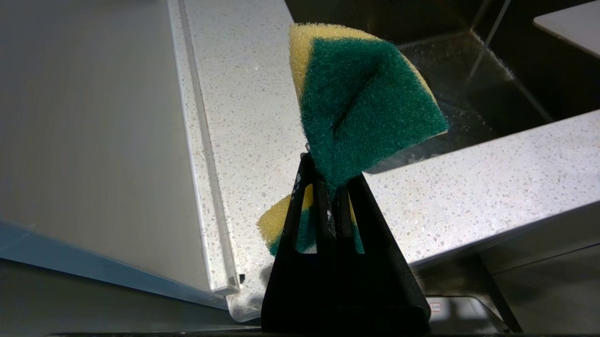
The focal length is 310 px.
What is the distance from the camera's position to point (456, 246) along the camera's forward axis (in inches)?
11.75

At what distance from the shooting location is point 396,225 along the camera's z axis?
30.7 centimetres
